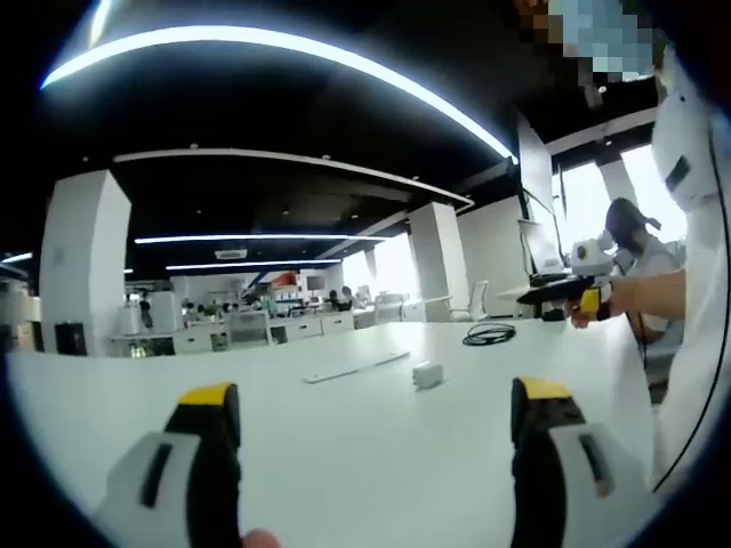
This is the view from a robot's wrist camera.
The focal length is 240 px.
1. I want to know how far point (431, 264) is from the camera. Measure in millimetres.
about 4607 millimetres
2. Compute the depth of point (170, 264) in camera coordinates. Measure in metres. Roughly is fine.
about 4.91 metres
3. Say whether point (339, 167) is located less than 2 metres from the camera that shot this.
no
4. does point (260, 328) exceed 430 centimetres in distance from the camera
no
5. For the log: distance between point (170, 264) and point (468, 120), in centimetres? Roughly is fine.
about 727 centimetres
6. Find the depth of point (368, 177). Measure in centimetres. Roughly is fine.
about 366 centimetres
